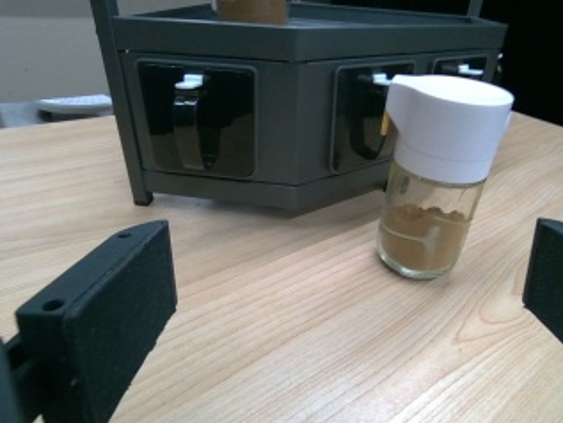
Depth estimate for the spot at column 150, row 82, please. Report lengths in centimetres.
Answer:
30.7 centimetres
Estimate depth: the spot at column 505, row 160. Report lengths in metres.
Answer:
0.503 metres
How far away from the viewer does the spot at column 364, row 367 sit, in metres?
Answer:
0.227 metres
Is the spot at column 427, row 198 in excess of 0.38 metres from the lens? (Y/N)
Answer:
N
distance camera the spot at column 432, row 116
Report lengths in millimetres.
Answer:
234 millimetres
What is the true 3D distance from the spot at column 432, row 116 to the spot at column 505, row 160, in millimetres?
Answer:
341 millimetres
